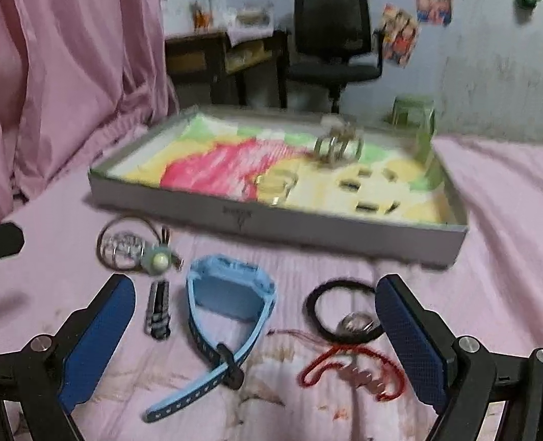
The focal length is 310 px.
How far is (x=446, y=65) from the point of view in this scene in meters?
1.640

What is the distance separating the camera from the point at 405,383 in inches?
5.45

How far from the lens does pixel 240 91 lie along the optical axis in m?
2.031

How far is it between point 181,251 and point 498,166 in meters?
0.430

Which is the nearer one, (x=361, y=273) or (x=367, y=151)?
(x=361, y=273)

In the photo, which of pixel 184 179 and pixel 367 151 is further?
pixel 367 151

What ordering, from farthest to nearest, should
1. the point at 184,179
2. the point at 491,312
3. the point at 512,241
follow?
1. the point at 184,179
2. the point at 512,241
3. the point at 491,312

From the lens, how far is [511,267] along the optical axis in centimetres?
19.9

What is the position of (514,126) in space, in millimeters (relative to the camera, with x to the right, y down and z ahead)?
(1799, -626, 1702)

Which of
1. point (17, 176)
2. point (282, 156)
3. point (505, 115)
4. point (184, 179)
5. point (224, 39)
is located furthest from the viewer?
point (505, 115)

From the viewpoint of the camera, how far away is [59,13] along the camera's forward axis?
540 mm

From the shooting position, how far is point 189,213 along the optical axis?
0.824 feet

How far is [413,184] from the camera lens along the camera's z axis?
32.5 cm

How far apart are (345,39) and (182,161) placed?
5.332 ft

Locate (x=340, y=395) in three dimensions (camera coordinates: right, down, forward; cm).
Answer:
(3.6, 9.1, 14.1)

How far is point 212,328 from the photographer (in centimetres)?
17.7

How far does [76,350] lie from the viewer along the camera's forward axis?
0.215 feet

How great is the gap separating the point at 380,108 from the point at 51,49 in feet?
6.256

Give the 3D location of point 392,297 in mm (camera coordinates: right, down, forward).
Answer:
(40, 26, 97)

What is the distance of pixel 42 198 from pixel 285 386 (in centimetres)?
33.4

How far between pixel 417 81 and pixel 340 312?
2.053 meters

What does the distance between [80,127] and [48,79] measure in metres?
0.158
